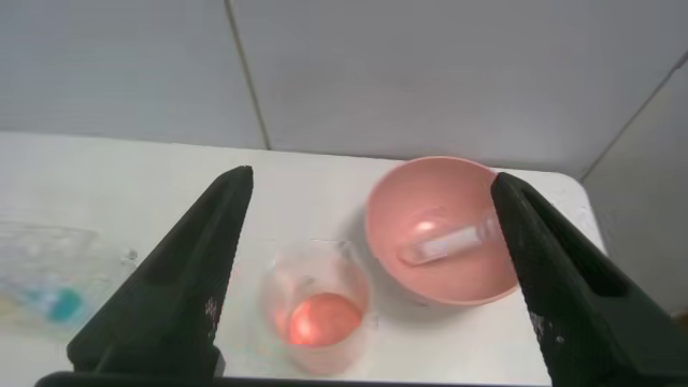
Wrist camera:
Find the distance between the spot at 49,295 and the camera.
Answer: 29.3 cm
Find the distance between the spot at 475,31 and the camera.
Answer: 29.9 cm
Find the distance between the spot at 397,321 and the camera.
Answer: 32.6 cm
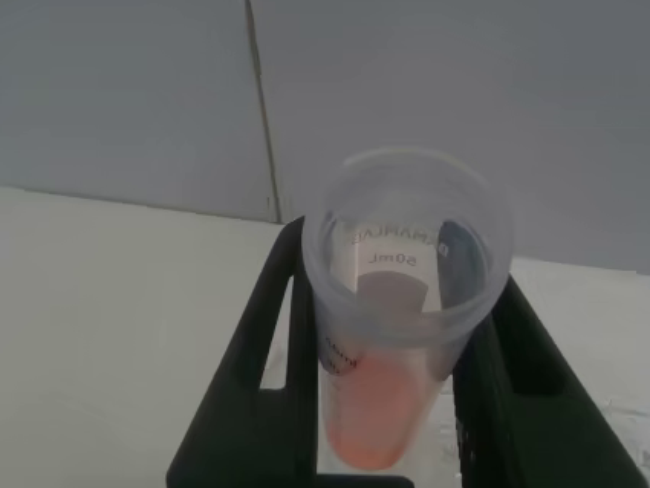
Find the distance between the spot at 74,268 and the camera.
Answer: 45.9 cm
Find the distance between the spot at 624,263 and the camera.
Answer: 40.3 cm
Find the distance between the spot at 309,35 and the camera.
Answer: 34.2 cm
